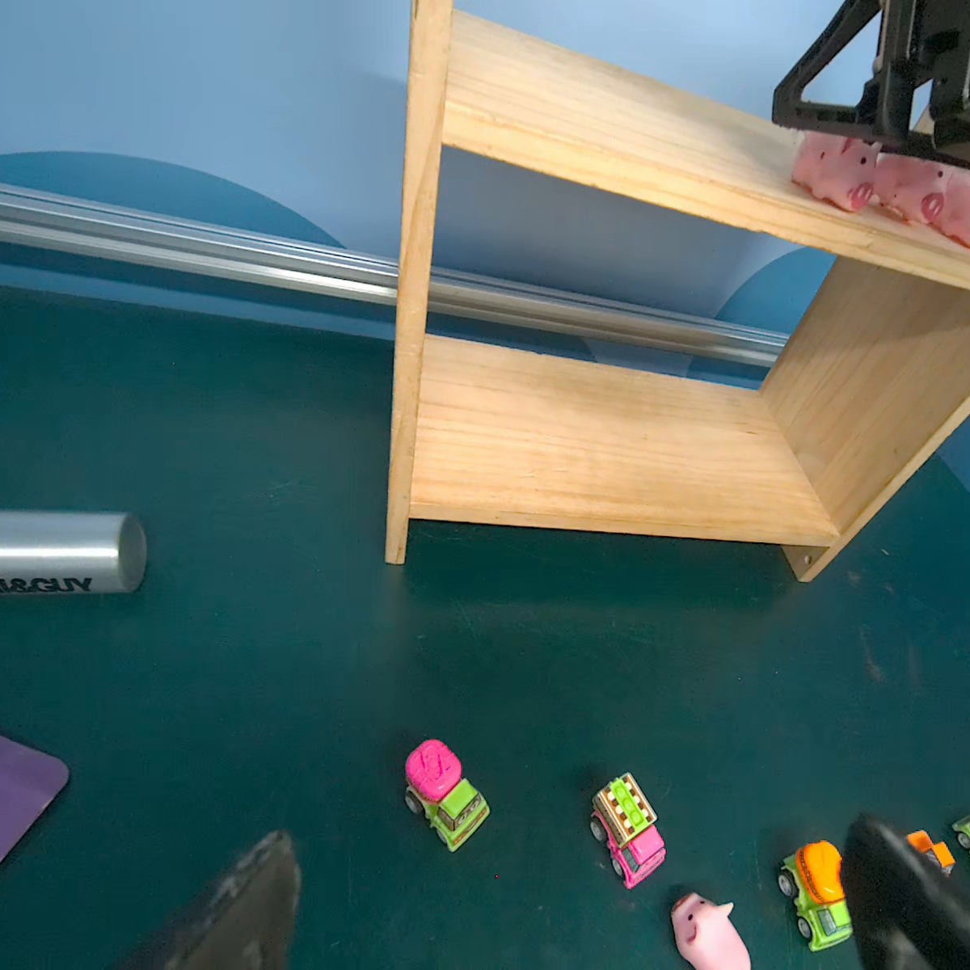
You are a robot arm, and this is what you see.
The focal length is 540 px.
Slicing the image top to bottom at a point between the pink truck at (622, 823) and the pink pig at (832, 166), would the pink pig be in the right or left half?
Answer: right
Which direction, left or right, should a viewer glance to move from the pink pig over to the pink truck in this picture?
Answer: left
